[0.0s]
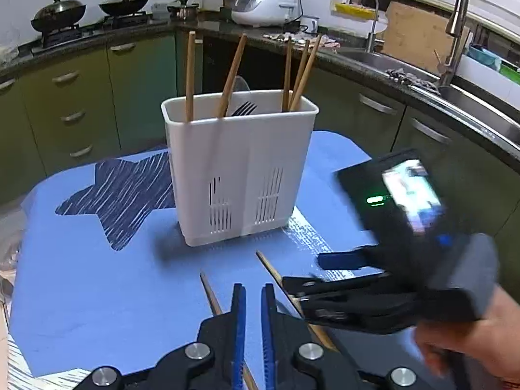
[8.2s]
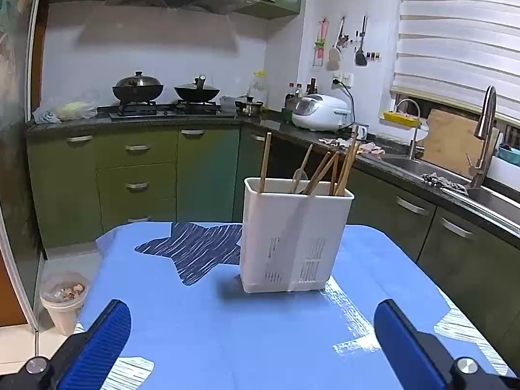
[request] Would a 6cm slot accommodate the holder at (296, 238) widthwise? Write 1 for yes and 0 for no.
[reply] 0
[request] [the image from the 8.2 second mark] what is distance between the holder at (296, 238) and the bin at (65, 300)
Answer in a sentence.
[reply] I'd say 111.8cm.
